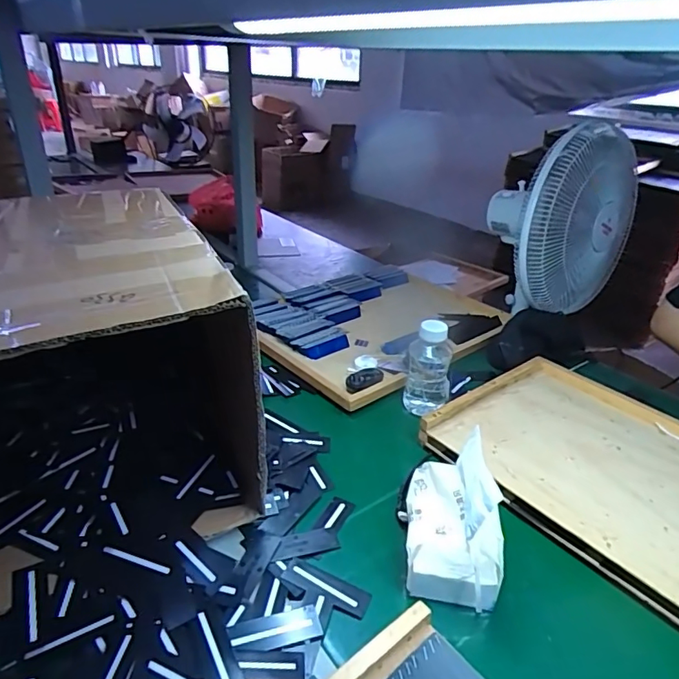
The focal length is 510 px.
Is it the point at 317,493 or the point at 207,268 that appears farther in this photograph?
the point at 317,493

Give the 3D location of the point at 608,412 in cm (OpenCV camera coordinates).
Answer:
(41.3, 11.1, 78.7)

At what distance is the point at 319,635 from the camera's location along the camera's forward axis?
48.4 centimetres

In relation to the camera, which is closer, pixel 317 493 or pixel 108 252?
pixel 108 252

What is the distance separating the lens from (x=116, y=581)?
0.50 m

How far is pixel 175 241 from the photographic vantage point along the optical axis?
22.37 inches

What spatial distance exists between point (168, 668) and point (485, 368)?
0.72 meters

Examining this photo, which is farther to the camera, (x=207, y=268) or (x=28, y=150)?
(x=28, y=150)

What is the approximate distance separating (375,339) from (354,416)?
0.783ft

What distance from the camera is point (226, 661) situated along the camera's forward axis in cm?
44.6

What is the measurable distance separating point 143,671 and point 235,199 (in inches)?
48.28

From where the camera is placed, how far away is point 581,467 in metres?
0.68

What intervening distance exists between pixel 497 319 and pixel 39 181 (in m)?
1.00

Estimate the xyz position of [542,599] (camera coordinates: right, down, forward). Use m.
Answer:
(0.215, 0.276, 0.543)

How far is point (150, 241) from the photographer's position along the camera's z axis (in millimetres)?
564

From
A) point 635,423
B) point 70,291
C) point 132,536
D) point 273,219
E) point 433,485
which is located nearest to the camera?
point 70,291

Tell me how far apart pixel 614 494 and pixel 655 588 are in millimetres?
129

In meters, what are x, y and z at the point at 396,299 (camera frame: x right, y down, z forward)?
(0.133, -0.092, 1.192)

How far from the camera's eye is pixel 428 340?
76.2cm

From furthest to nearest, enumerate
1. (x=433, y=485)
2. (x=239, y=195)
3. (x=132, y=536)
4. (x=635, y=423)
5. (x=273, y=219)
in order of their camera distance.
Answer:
(x=273, y=219)
(x=239, y=195)
(x=635, y=423)
(x=433, y=485)
(x=132, y=536)

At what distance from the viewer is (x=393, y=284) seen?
123.5cm

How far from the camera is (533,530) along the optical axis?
60.4 centimetres

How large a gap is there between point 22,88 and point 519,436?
106.7cm
